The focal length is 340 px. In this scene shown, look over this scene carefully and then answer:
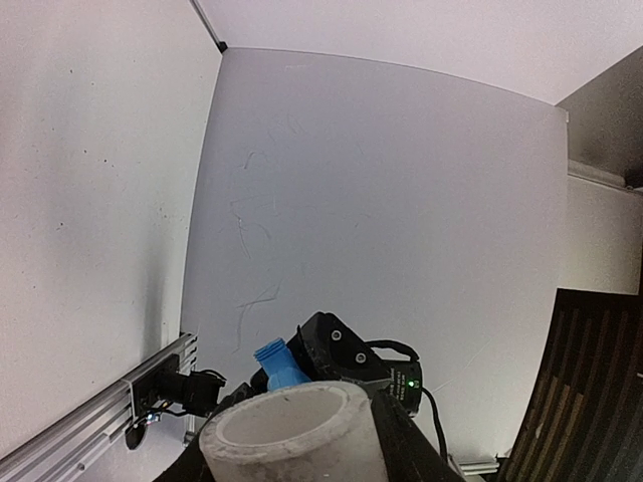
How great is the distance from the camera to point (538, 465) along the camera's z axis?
64.12 inches

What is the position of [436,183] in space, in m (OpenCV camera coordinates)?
(0.295, -0.124, 0.774)

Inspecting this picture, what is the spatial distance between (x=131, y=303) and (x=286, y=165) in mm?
462

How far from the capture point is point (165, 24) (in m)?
0.469

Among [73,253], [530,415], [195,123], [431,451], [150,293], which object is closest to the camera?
[431,451]

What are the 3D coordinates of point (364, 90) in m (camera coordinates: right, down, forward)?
(0.127, -0.356, 0.787)

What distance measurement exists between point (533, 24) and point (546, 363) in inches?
92.93

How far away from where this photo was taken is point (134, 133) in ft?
1.531

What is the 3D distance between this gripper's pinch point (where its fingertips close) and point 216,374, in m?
0.782

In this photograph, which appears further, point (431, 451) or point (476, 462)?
point (476, 462)

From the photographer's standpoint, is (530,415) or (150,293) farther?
(530,415)

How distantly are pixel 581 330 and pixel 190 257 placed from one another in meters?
2.237

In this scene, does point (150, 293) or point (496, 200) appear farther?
point (496, 200)

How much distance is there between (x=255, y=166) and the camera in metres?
0.790

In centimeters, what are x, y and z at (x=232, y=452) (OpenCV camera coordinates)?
(-1.8, 4.7, 6.3)

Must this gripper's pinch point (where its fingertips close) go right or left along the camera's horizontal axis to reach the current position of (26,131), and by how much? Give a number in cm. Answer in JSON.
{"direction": "left", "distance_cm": 29.2}

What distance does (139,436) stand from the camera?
522 mm

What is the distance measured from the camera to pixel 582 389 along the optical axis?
1.474m

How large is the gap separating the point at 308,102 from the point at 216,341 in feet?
2.054

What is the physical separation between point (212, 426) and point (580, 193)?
173.8cm

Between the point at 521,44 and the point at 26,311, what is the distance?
0.957 m

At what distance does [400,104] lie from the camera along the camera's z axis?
30.82 inches

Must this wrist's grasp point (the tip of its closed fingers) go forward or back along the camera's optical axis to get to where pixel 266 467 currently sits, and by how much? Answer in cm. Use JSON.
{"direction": "back", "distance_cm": 3.3}

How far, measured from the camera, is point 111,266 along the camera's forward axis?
45.6cm

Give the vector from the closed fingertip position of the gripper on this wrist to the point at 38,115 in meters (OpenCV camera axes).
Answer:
(-0.289, -0.177, 0.171)

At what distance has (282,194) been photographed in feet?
2.587

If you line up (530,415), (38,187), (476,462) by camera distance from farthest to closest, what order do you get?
(530,415) > (476,462) > (38,187)
